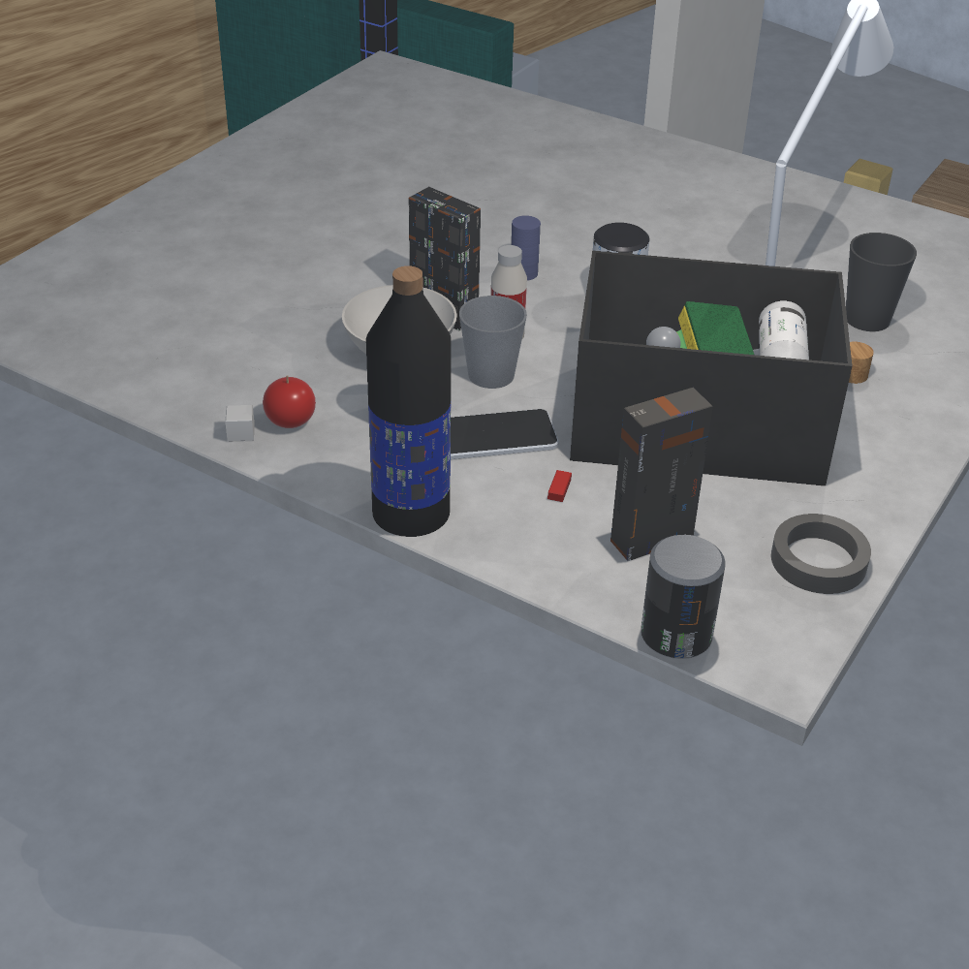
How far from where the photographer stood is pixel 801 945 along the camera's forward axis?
2.161m

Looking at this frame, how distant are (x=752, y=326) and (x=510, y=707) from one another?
97.2cm

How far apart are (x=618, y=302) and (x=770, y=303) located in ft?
0.609

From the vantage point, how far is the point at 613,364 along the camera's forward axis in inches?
63.80

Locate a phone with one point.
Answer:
(502, 433)

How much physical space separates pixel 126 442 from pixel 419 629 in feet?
2.754

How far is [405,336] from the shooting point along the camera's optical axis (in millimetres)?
1450

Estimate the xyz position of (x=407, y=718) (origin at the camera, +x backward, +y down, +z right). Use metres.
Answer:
(-2.489, 0.403, -0.133)

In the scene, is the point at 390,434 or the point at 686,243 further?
the point at 686,243

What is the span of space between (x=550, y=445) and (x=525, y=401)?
0.101 meters

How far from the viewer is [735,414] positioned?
164.1cm

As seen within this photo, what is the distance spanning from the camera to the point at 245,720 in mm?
2478

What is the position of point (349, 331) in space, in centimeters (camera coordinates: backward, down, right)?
(-182.1, -19.2, -17.0)

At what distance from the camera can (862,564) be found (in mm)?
1548

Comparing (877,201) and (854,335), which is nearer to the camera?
(854,335)

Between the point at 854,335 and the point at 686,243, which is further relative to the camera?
the point at 686,243

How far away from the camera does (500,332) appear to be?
5.766 feet

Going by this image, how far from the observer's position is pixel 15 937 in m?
2.143
